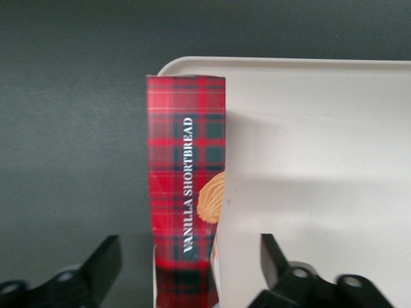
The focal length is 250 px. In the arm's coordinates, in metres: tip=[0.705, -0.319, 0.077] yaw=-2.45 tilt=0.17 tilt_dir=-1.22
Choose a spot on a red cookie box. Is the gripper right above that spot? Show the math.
Red cookie box: pixel (186, 192)
Where the gripper would land: (188, 237)
Gap right in the picture ≈ 0.000 m
Gap up in the picture ≈ 0.035 m
Picture right, in the arm's axes = (cos(yaw), sin(yaw)) = (cos(-2.45), sin(-2.45)) = (-0.770, -0.638)
Picture up, in the arm's axes = (-sin(yaw), cos(yaw)) = (0.638, -0.770)
Move = gap right · picture right + gap up · picture up = 0.000 · (-0.770, -0.638) + 0.035 · (0.638, -0.770) = (0.022, -0.027) m
Target = tip + move = (0.705, -0.319) + (0.022, -0.027) = (0.727, -0.346) m
Length of the move = √(0.022² + (-0.027)²) = 0.035 m
Lined up (within 0.02 m)? 0.035 ≥ 0.02, so no
